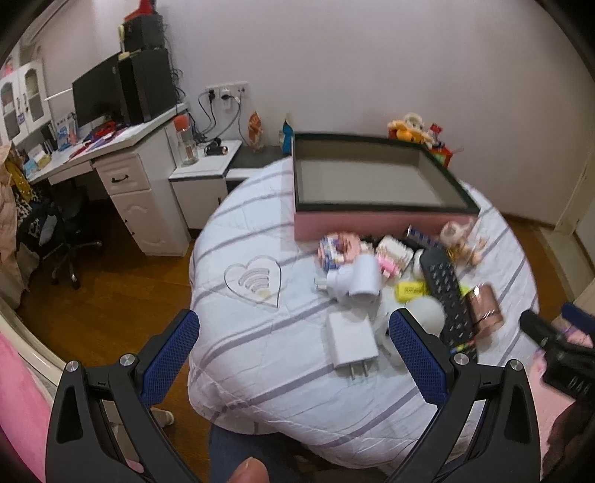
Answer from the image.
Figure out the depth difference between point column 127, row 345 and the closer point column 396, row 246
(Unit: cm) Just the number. 56.9
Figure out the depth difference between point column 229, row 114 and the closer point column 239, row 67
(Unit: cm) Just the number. 19.0
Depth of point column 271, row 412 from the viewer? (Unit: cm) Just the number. 16.0
